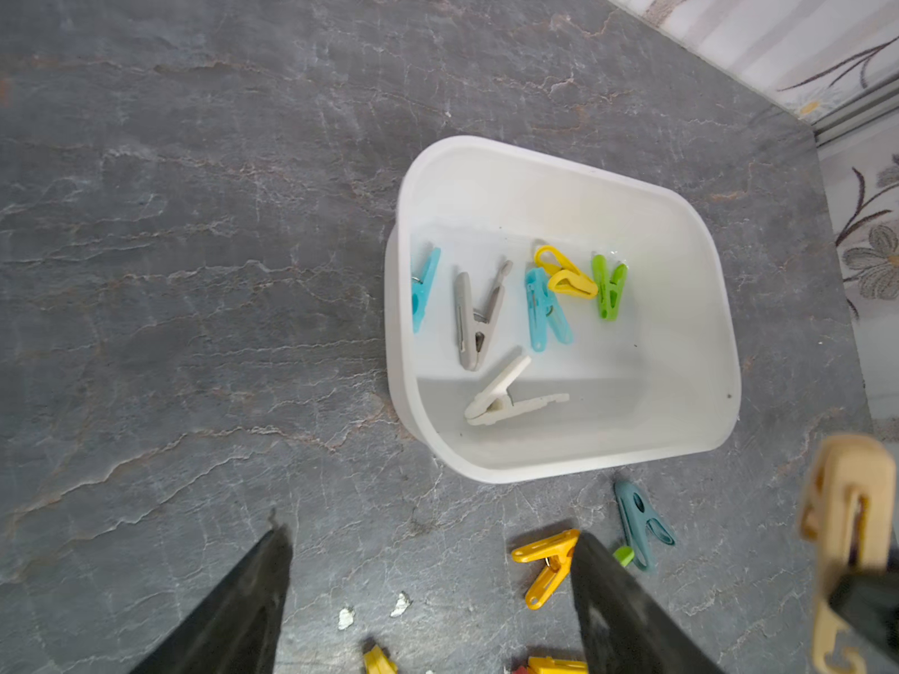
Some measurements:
**In the camera's view, shifting the gripper which way, left or right, would narrow the sideways gap to the green clothespin at (611, 286)?**
Right

**Suppose someone nudged the yellow clothespin at (570, 282) farther from the gripper. In the camera's view, would it shift left or right?**
Right

**If you numbered the green clothespin at (611, 286) and the grey clothespin at (476, 326) from left to right, which would get number 1: the green clothespin at (611, 286) or the grey clothespin at (476, 326)?**
The grey clothespin

**Seen from the wrist camera, should the robot steer its gripper left or right to retreat from the yellow clothespin at (570, 282)?**
Left

